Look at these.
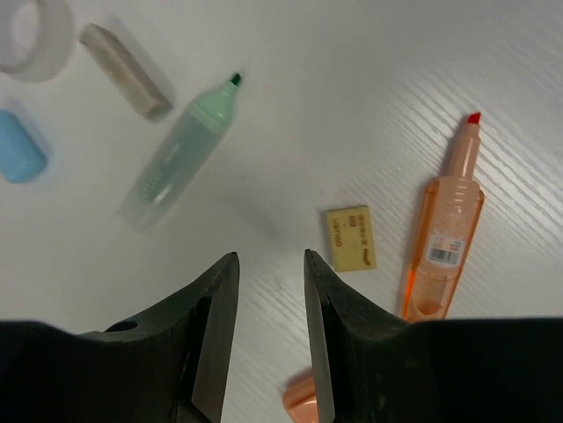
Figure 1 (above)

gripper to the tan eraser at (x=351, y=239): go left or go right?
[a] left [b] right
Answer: [b]
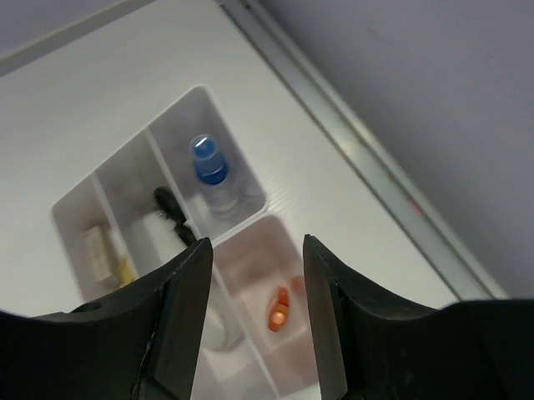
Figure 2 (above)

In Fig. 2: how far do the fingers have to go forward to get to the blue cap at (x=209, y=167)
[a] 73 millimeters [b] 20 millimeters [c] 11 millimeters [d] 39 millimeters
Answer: [a]
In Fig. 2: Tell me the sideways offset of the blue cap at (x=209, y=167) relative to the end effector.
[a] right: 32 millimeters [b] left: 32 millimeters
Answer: [b]
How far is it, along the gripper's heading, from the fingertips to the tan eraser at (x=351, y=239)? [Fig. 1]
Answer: 23 millimeters
